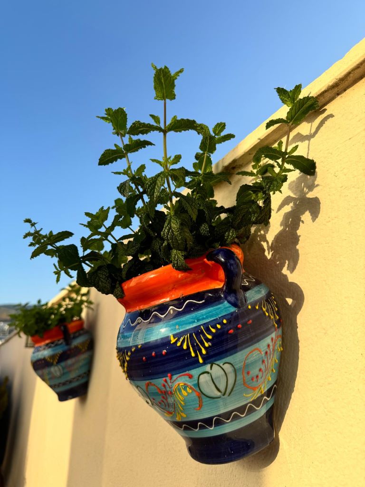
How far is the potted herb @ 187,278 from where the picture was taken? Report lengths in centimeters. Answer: 51.0 cm.
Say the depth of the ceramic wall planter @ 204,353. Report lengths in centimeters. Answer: 47.2 cm.
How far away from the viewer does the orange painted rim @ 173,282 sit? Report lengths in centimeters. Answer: 51.1 cm.
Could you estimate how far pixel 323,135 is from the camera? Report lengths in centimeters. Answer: 54.0 cm.
